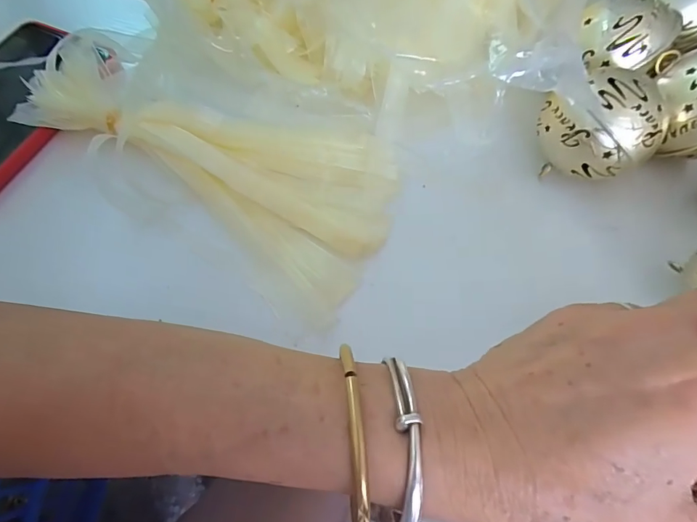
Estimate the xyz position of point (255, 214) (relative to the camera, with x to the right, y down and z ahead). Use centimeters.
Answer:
(-5.1, -2.5, 22.2)

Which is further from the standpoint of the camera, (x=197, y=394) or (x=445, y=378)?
(x=445, y=378)

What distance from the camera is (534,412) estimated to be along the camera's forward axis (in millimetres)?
130

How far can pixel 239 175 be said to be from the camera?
0.227 m

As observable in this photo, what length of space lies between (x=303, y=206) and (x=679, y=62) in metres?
0.205

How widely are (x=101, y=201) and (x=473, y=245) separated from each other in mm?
208

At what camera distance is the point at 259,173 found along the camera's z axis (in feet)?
0.757

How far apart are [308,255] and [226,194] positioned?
58 millimetres

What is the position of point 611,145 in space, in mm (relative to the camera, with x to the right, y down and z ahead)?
(122, -55, 209)

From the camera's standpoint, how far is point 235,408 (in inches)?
4.84

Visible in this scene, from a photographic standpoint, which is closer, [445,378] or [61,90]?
[445,378]

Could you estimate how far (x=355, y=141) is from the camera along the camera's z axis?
245 mm

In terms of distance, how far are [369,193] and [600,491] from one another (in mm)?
160

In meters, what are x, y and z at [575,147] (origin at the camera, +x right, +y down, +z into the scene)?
(0.111, -0.056, 0.218)

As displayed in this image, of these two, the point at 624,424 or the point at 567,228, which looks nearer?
the point at 624,424

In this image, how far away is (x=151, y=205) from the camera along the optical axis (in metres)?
0.221

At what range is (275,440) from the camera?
0.122 metres

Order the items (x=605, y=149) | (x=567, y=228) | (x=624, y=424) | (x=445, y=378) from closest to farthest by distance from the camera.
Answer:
(x=624, y=424) → (x=445, y=378) → (x=605, y=149) → (x=567, y=228)

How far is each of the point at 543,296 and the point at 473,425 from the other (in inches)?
4.32

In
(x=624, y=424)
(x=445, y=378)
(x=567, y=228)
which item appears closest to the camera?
(x=624, y=424)

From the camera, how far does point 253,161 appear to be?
0.765ft

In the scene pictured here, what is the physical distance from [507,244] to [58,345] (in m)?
0.210

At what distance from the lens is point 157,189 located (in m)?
0.221
